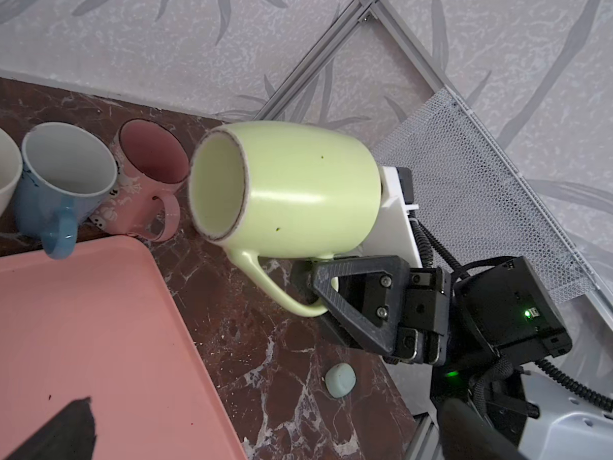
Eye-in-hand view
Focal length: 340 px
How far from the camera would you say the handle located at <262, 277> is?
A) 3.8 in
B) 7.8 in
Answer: B
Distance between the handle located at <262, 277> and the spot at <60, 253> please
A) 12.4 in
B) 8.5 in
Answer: B
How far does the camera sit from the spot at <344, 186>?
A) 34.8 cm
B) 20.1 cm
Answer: B
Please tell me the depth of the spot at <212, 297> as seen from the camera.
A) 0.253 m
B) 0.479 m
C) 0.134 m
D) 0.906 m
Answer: B
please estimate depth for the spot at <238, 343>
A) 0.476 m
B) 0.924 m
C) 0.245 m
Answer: A
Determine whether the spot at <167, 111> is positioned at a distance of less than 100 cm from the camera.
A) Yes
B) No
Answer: A
